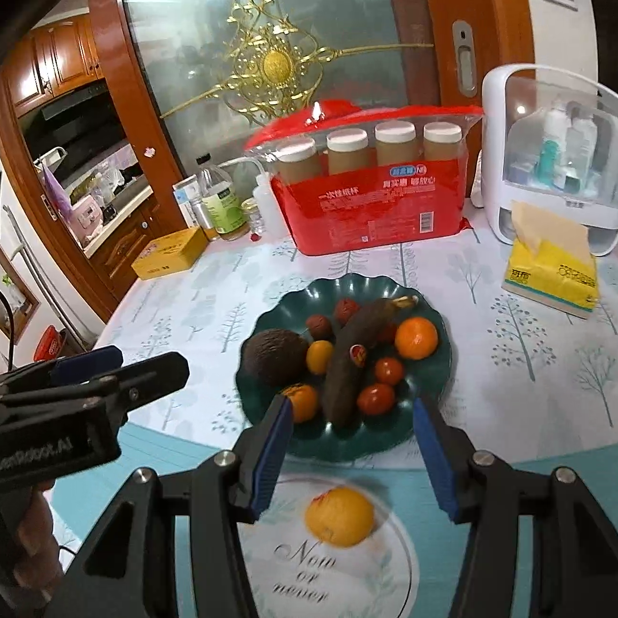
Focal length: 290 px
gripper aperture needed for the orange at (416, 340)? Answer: 4.4 centimetres.
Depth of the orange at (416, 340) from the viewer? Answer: 29.1 centimetres.
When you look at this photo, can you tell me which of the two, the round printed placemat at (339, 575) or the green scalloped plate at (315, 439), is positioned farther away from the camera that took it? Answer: The green scalloped plate.
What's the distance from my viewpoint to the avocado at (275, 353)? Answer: 29.2 centimetres.
